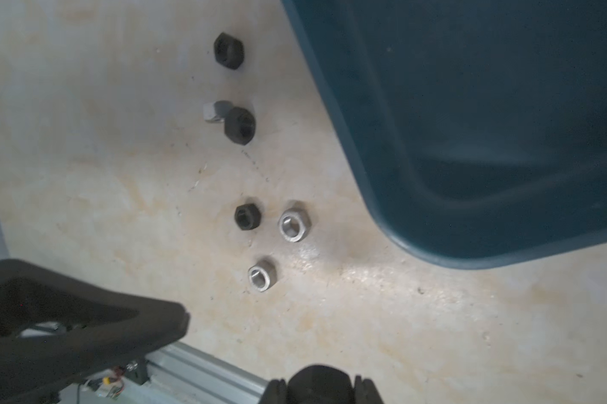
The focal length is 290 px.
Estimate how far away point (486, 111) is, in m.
0.168
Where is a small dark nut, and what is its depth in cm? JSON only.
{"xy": [247, 214], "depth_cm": 25.8}
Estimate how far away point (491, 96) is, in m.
0.165
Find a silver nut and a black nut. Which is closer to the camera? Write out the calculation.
Silver nut: pixel (293, 223), depth ~ 24.2 cm
Black nut: pixel (228, 47), depth ~ 22.0 cm
Compare the depths: 22.0 < 24.2
Closer: black nut
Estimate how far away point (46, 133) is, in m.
0.373
